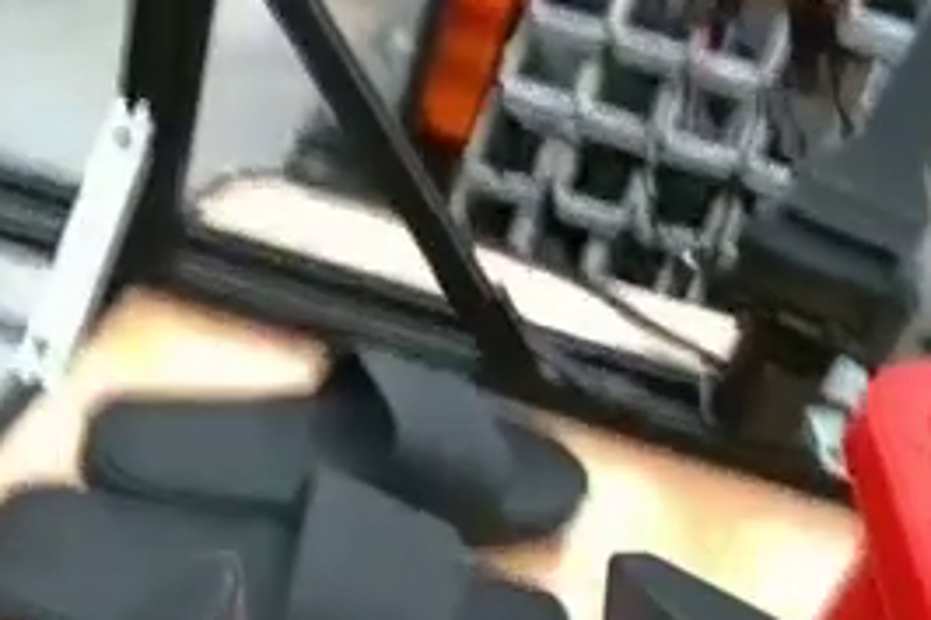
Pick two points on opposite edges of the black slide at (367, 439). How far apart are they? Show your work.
Real size ≈ 22.8 cm
Edges: (111, 403), (582, 469)
Size in pixels = sqrt((582 - 111)^2 + (469 - 403)^2) = 476 px
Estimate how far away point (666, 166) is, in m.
2.140
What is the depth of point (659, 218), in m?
2.198
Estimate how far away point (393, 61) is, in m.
2.638
